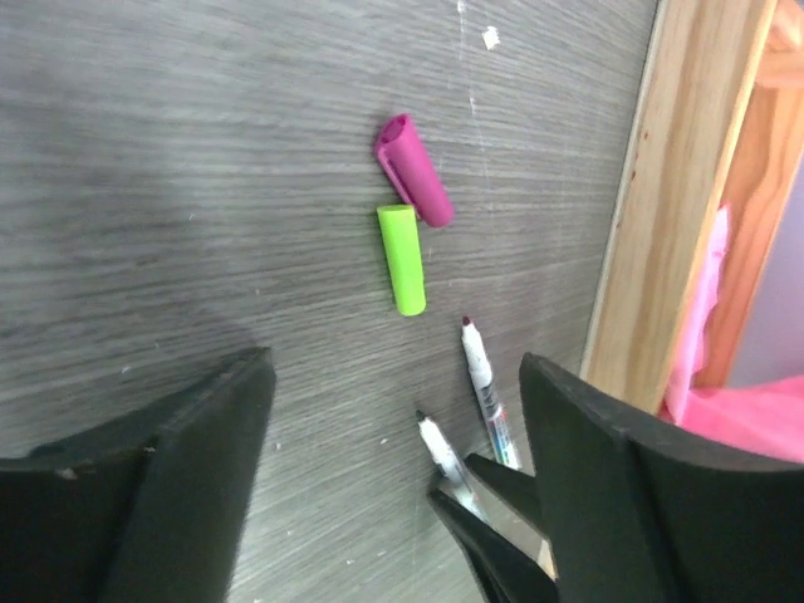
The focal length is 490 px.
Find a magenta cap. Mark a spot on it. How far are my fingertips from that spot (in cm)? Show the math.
Where the fingertips would meet: pixel (395, 359), depth ≈ 14.9 cm
Magenta cap: pixel (400, 151), depth ≈ 15.3 cm
Ahead = object depth - fingertip depth = 15.3 - 14.9 = 0.4 cm
Right of the fingertips ≈ 0.1 cm
Down from the fingertips ≈ -6.4 cm
Straight-line distance = √(ahead² + right² + down²) = √(0.4² + 0.1² + (-6.4)²) = 6.4 cm
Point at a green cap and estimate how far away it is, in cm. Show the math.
Position in the image: (397, 219)
Edges: (388, 262), (420, 256)
Size in pixels = √((420 - 388)² + (262 - 256)²) = 33 px
Actual size ≈ 1.1 cm
Depth = focal length × actual size / size in pixels = 490 × 1.1 / 33 = 16.3 cm
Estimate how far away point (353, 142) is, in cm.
15.1
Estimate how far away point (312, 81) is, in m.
0.135
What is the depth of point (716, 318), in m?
0.465
